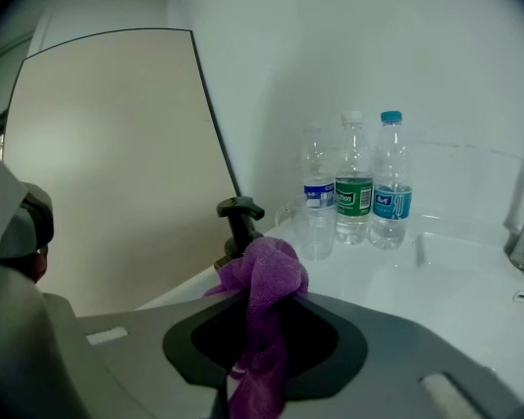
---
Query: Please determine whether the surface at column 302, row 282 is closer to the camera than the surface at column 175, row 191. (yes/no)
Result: Yes
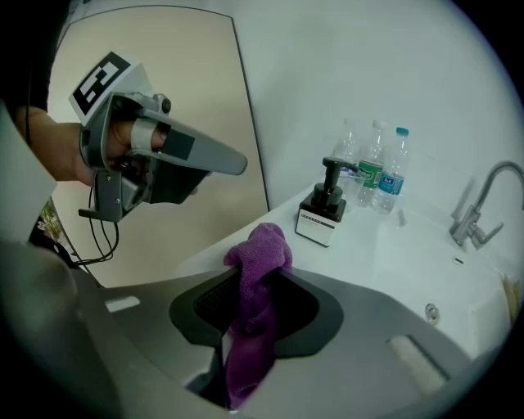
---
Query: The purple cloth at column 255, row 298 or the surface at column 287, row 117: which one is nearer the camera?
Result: The purple cloth at column 255, row 298
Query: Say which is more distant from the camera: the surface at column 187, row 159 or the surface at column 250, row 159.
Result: The surface at column 250, row 159
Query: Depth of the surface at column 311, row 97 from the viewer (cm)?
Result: Approximately 33.4 cm
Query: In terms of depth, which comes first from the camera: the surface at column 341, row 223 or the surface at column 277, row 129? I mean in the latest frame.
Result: The surface at column 341, row 223
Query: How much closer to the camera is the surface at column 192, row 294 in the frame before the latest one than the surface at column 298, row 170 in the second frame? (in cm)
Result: 31.9 cm
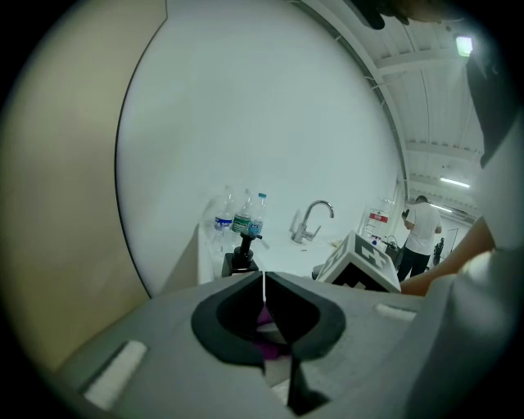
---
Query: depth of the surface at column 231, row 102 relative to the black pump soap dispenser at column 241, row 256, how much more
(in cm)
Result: Approximately 14.4 cm
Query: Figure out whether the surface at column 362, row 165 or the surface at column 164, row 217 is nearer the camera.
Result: The surface at column 164, row 217
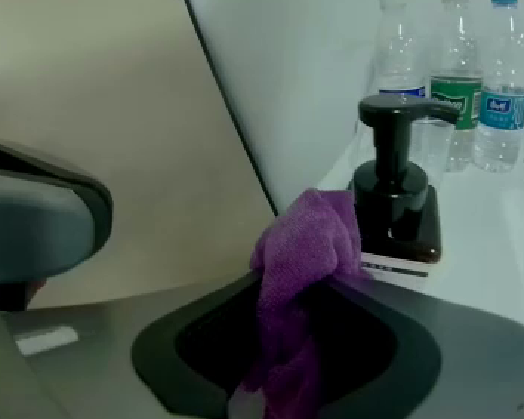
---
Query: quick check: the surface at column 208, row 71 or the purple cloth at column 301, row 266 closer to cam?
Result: The purple cloth at column 301, row 266
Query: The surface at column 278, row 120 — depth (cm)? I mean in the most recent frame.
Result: Approximately 48.1 cm
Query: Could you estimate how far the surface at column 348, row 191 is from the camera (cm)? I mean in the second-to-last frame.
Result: Approximately 92.7 cm
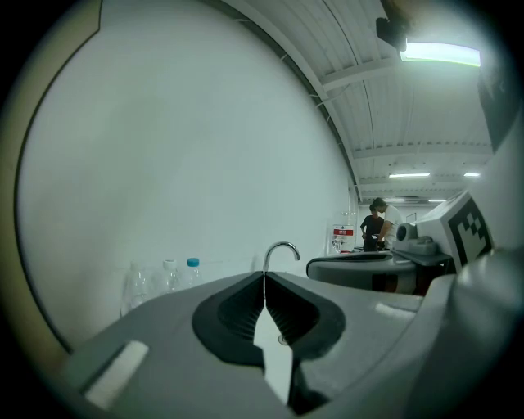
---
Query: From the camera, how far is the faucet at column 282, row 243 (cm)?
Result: Approximately 51.4 cm
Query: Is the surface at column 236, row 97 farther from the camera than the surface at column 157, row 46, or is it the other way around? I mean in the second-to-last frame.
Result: The surface at column 236, row 97
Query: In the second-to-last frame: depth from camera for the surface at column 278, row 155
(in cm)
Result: Approximately 54.8 cm
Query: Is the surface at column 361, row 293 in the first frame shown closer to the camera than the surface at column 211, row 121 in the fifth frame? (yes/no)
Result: Yes
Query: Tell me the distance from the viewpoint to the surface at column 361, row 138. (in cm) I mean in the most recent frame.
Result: Approximately 195.7 cm
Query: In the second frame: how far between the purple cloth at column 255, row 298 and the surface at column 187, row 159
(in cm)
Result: Approximately 12.9 cm
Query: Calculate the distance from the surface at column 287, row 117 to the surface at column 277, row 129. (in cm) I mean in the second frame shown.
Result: Approximately 6.8 cm
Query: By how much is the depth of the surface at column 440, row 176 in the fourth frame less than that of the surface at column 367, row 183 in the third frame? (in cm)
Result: 87.6 cm
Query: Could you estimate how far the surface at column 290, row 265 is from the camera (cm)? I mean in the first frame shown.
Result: Approximately 9.8 cm
